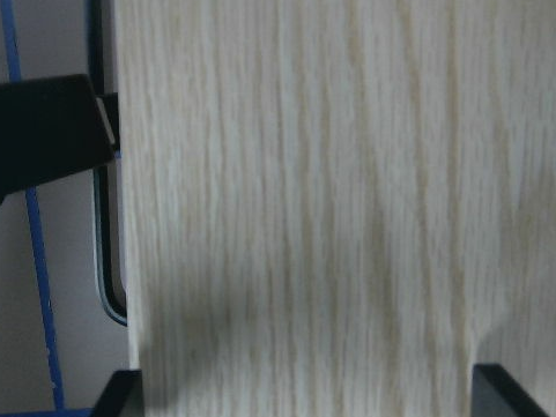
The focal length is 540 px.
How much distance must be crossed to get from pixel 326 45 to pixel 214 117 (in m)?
0.039

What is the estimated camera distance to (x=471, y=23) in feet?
0.498

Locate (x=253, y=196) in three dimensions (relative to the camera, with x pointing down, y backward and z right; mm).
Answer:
(-3, -160, -7)

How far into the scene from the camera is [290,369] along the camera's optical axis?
0.529 feet

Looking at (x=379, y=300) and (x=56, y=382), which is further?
(x=56, y=382)

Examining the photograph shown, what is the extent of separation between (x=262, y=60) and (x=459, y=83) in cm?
5.7

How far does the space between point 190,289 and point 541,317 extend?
102 mm

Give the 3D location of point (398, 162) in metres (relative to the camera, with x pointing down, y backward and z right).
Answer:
(-0.014, -0.157, 0.035)

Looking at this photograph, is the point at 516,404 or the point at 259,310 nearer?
the point at 516,404

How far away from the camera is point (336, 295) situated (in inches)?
6.26

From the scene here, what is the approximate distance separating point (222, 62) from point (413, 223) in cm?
7.3

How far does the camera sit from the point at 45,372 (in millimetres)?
486

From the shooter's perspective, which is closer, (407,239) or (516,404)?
(516,404)

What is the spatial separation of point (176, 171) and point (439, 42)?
85mm

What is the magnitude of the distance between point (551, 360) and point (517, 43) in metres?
0.091

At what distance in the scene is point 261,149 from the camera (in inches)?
6.24

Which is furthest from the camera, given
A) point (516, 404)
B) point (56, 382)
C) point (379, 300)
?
point (56, 382)

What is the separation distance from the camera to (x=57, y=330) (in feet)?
1.580

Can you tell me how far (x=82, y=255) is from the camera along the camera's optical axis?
1.542 ft

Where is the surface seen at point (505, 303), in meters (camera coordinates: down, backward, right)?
(0.027, -0.156, 0.065)

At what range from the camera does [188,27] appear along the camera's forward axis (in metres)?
0.156

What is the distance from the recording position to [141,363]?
0.526 feet

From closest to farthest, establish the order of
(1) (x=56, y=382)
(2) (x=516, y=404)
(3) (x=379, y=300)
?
(2) (x=516, y=404), (3) (x=379, y=300), (1) (x=56, y=382)
